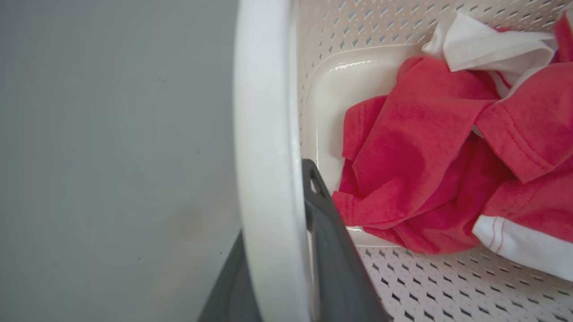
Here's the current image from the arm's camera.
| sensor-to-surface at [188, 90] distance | 14.3 inches |
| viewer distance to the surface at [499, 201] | 4.9 inches |
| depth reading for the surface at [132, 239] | 14.2 inches |
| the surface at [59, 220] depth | 14.1 inches |
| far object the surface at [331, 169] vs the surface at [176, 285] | the surface at [176, 285] |
